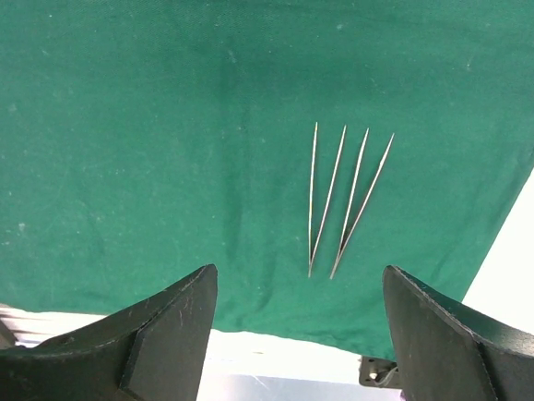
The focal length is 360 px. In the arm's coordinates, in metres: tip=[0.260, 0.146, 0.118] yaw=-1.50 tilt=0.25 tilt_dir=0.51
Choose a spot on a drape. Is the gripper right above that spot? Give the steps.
Drape: pixel (138, 139)
Going straight down, the gripper lands at: (318, 155)
Offset right in the image ≈ -0.119 m
Offset up in the image ≈ 0.006 m
Image right, in the arm's axes = (cos(yaw), sin(yaw)) = (cos(-1.50), sin(-1.50)) = (0.071, -0.997)
Image up, in the arm's axes = (-sin(yaw), cos(yaw)) = (0.997, 0.071)
Move = offset right × image right + offset up × image up = -0.119 × (0.071, -0.997) + 0.006 × (0.997, 0.071) = (-0.002, 0.119) m
Target = tip + move = (0.260, 0.146) + (-0.002, 0.119) = (0.258, 0.265) m
Distance to move = √((-0.002)² + 0.119²) = 0.119 m
Lined up (within 0.02 m)? 0.119 ≥ 0.02, so no
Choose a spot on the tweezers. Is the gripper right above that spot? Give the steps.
Tweezers: pixel (311, 259)
Going straight down, the gripper lands at: (318, 155)
Offset right in the image ≈ -0.004 m
Offset up in the image ≈ -0.092 m
Image right, in the arm's axes = (cos(yaw), sin(yaw)) = (cos(-1.50), sin(-1.50)) = (0.071, -0.997)
Image up, in the arm's axes = (-sin(yaw), cos(yaw)) = (0.997, 0.071)
Move = offset right × image right + offset up × image up = -0.004 × (0.071, -0.997) + (-0.092) × (0.997, 0.071) = (-0.092, -0.003) m
Target = tip + move = (0.260, 0.146) + (-0.092, -0.003) = (0.168, 0.143) m
Distance to move = √((-0.092)² + (-0.003)²) = 0.092 m
Lined up (within 0.02 m)? 0.092 ≥ 0.02, so no
